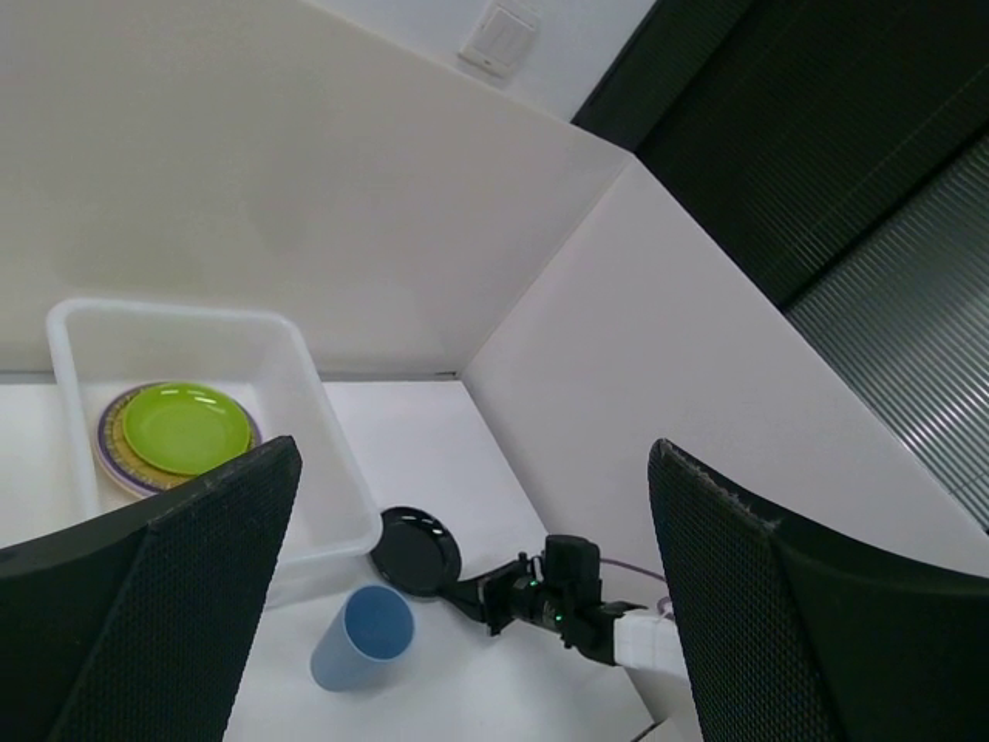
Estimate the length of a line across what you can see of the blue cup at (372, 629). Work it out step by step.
Physical size ≈ 13.6 cm
Endpoints: (333, 690), (397, 592)
Apparent size = √((397 - 333)² + (690 - 592)²) = 117 px
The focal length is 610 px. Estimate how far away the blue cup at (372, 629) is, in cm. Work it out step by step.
Depth = focal length × physical size / apparent size = 610 × 13.6 / 117 = 70.9 cm
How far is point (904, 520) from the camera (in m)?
0.741
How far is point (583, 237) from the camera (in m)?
1.088
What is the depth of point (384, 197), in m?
0.834
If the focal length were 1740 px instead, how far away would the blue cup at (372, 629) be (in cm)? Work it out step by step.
Depth = focal length × physical size / apparent size = 1740 × 13.6 / 117 = 202.3 cm
